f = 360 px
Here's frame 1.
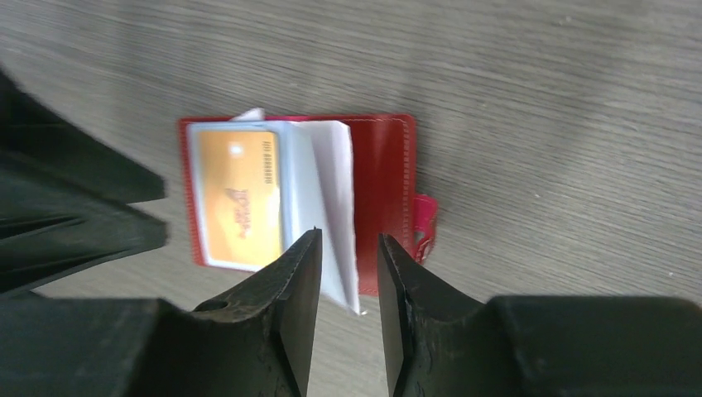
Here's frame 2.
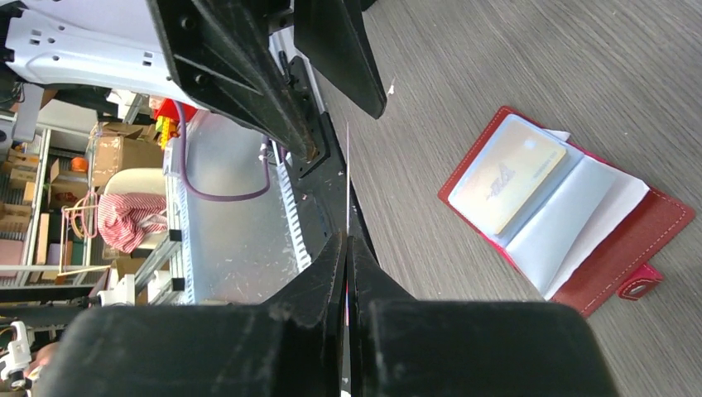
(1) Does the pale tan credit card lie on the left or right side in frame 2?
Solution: right
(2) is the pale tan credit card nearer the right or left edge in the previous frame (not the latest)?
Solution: left
